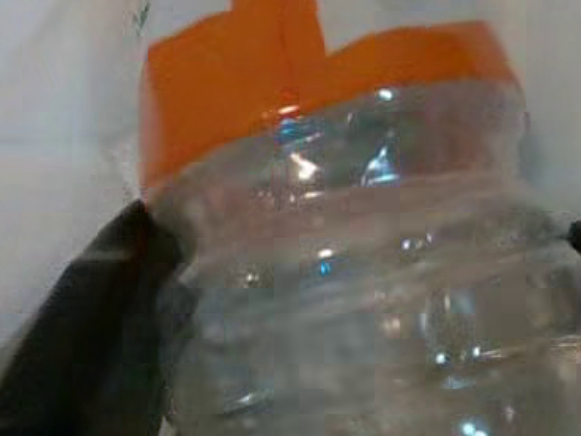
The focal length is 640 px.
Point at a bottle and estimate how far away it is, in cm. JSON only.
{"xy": [399, 384], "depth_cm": 6.9}
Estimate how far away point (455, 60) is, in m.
0.08
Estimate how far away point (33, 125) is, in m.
0.12
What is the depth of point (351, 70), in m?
0.07
